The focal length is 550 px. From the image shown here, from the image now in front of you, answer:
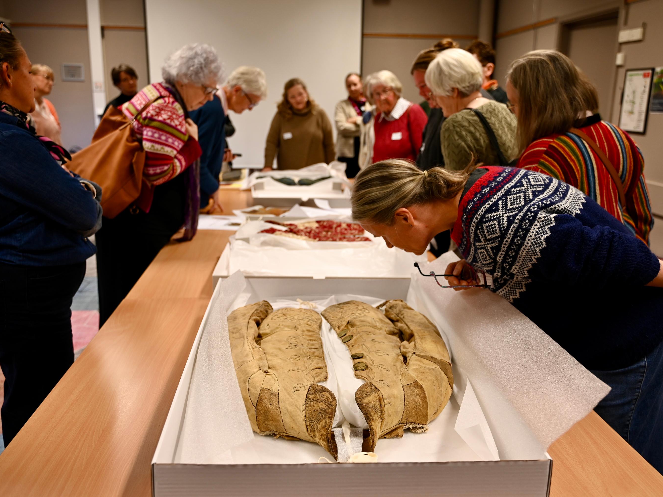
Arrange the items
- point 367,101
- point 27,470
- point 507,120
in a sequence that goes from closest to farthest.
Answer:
1. point 27,470
2. point 507,120
3. point 367,101

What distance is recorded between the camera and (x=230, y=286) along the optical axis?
1488 mm

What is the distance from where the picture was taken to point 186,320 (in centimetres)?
156

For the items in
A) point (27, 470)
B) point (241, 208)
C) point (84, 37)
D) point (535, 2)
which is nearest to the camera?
point (27, 470)

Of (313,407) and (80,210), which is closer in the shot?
(313,407)

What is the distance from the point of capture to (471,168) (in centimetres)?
123

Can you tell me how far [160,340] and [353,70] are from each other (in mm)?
5984

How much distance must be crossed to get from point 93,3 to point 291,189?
4974 millimetres

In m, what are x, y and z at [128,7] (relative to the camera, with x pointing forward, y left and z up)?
(6.74, 2.53, 3.00)

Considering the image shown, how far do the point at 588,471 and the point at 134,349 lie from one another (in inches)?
40.7

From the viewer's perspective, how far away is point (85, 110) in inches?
276

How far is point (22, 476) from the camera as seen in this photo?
889 millimetres

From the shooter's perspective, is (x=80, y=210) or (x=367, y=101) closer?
(x=80, y=210)

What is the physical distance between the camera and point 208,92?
85.4 inches

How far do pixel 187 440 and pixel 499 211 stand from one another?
701mm

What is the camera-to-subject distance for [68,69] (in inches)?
271

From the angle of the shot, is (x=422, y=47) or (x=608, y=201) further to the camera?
(x=422, y=47)

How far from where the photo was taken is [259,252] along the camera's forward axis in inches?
78.8

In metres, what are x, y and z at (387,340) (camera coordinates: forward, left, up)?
(1.26, -0.13, -0.21)

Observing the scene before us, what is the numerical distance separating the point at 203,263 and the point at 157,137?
1.61ft

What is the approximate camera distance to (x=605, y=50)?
4.72 m

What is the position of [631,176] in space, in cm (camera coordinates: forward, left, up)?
(157, -85, 20)

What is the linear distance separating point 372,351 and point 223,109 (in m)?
1.74
